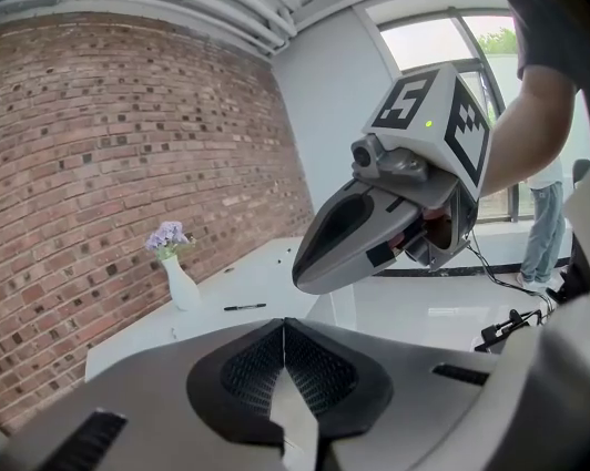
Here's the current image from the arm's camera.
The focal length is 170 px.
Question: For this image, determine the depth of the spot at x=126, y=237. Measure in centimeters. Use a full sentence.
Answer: The spot at x=126, y=237 appears at a camera distance of 51.9 centimeters.

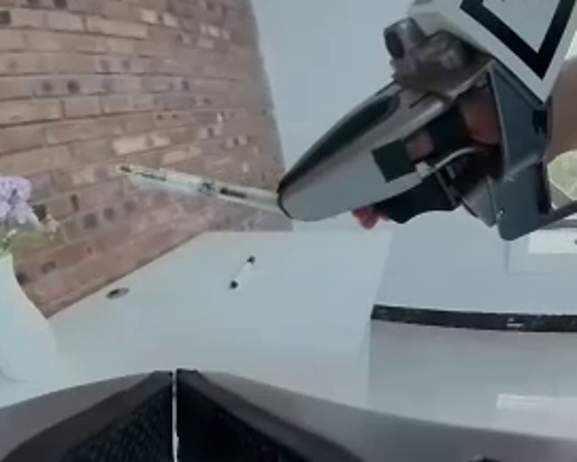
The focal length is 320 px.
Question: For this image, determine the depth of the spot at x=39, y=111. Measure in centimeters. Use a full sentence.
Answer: The spot at x=39, y=111 appears at a camera distance of 56.1 centimeters.

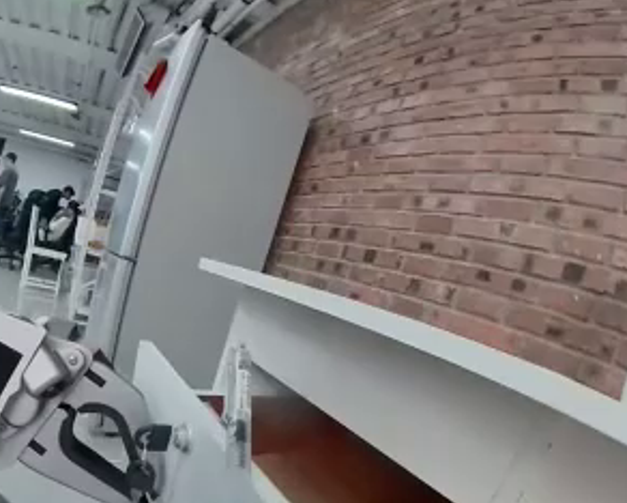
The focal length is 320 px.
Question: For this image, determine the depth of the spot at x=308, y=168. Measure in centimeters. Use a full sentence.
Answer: The spot at x=308, y=168 appears at a camera distance of 145.4 centimeters.

